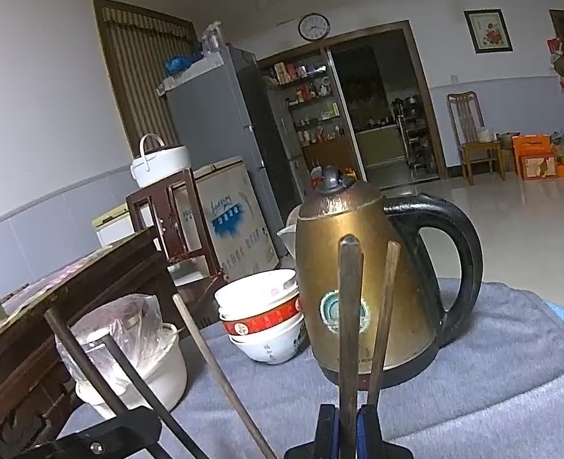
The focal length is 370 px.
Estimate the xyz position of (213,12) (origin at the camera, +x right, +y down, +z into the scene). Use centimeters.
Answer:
(-89.0, -260.8, 383.6)

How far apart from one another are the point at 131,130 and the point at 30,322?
7.352 feet

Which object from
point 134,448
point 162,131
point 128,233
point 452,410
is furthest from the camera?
point 162,131

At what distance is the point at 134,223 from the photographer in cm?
169.1

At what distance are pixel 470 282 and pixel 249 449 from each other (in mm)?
301

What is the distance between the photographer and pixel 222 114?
282.6 centimetres

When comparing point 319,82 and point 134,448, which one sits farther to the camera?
point 319,82

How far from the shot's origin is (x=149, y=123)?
273.9 cm

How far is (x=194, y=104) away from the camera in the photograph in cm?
286.8

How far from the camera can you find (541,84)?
3.513 metres

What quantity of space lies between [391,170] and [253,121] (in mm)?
2520

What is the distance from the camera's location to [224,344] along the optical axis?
60.6 centimetres

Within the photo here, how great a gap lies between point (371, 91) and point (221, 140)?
2553mm

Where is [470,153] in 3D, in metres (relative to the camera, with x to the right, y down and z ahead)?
(2.136, -0.987, 3.907)

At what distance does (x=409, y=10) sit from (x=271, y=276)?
448.6 centimetres

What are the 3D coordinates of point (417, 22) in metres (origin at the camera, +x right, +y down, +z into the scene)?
(1.444, -2.600, 3.776)

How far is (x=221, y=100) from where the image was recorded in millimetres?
2800

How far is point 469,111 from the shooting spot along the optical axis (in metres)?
3.838

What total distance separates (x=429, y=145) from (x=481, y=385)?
470.0 cm

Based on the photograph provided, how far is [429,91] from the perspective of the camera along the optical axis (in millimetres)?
4011

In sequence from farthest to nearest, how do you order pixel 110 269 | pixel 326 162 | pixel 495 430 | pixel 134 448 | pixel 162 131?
1. pixel 326 162
2. pixel 162 131
3. pixel 110 269
4. pixel 495 430
5. pixel 134 448

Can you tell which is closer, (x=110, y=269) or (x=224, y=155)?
(x=110, y=269)

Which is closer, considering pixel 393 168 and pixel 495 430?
pixel 495 430
